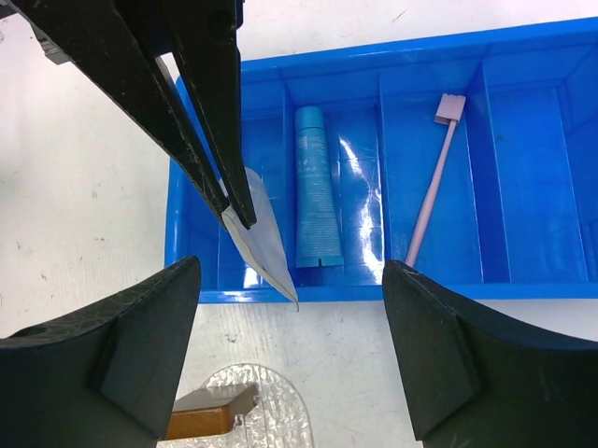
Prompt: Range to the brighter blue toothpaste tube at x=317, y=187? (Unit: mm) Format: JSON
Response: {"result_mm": 328}

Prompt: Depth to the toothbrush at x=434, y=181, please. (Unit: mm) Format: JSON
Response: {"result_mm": 326}

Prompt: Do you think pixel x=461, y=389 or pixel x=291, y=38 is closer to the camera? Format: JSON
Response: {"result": "pixel x=461, y=389"}

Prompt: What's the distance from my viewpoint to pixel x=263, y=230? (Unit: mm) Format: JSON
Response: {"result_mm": 161}

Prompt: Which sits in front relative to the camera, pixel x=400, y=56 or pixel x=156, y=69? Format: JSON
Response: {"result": "pixel x=156, y=69"}

